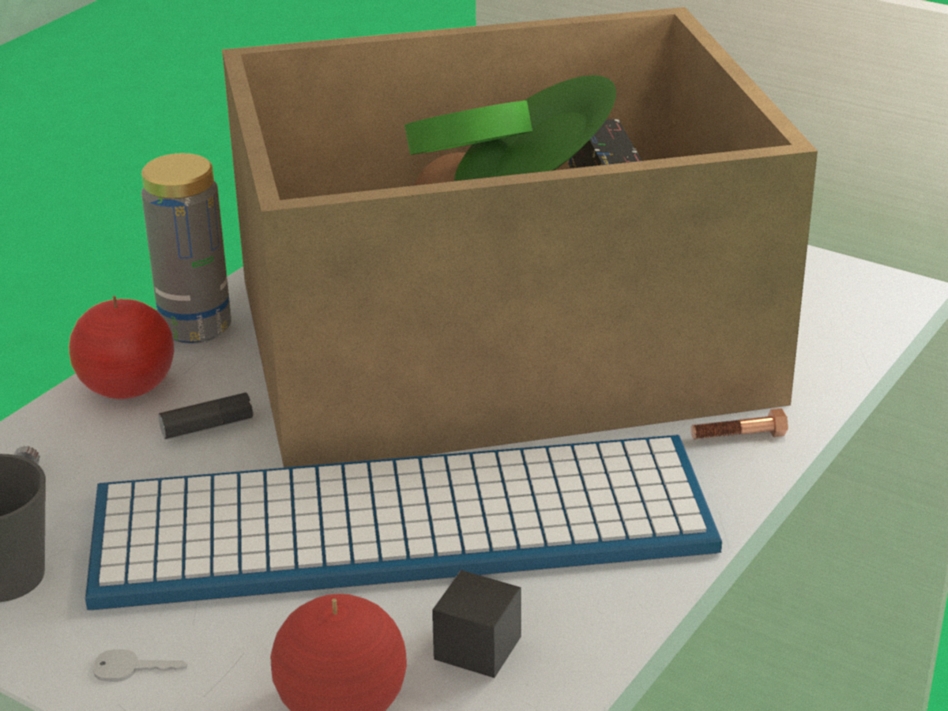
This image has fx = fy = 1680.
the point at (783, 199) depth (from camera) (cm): 122
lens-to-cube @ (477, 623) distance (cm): 105
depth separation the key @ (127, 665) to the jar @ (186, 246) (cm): 28
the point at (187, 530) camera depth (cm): 117
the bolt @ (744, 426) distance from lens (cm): 128
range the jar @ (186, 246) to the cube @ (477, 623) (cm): 47
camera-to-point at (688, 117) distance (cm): 144
